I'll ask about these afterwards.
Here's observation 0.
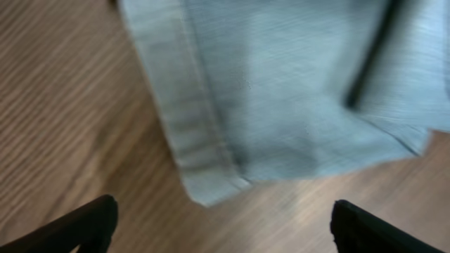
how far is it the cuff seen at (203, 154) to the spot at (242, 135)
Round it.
3 centimetres
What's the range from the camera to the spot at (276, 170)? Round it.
18 centimetres
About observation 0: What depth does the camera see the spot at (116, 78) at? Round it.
16 centimetres
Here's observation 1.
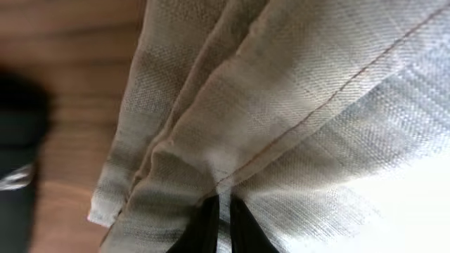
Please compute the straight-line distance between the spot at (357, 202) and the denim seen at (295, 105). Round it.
5 centimetres
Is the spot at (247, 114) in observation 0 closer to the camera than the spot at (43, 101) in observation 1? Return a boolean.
False
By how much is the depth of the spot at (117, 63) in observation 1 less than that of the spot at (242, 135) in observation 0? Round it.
11 centimetres
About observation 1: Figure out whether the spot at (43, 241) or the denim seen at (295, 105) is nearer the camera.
The denim seen at (295, 105)
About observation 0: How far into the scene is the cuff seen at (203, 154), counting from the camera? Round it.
17 centimetres
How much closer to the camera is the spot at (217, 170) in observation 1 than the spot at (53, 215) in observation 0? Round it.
8 centimetres
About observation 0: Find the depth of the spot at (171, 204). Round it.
18 centimetres
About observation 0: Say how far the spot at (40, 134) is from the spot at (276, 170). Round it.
17 centimetres
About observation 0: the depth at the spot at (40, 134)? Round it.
16 centimetres
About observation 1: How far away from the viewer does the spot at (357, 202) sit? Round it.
9 centimetres
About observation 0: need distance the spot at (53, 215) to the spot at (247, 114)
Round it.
16 centimetres
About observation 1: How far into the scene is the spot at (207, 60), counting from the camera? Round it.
6 centimetres
